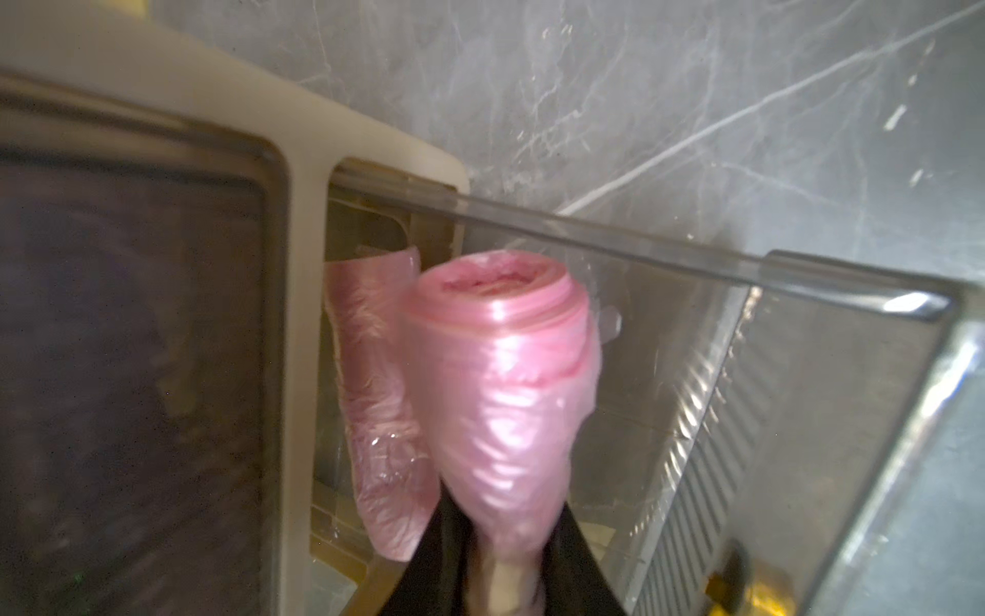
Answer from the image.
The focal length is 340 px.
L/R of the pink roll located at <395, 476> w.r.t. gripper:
Left
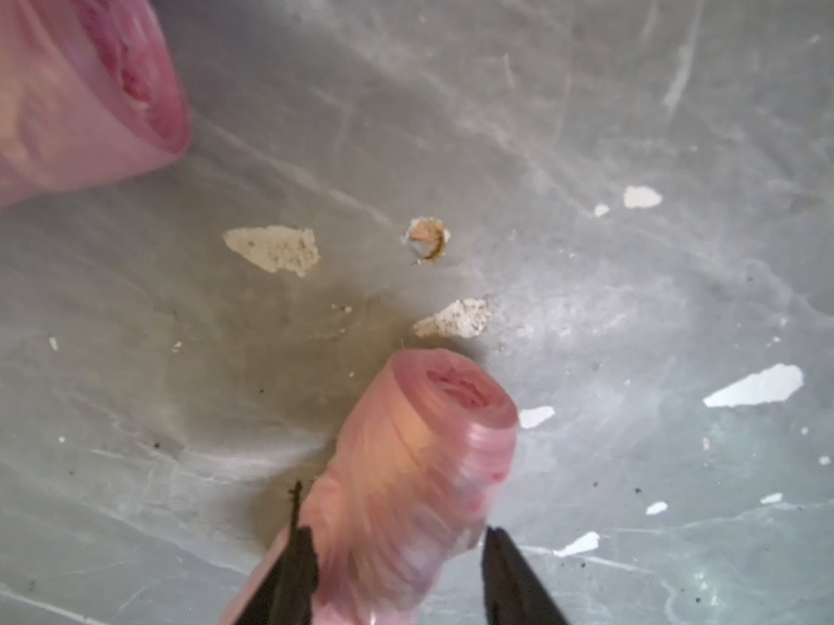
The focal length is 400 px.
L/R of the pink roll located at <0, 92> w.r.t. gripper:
Left
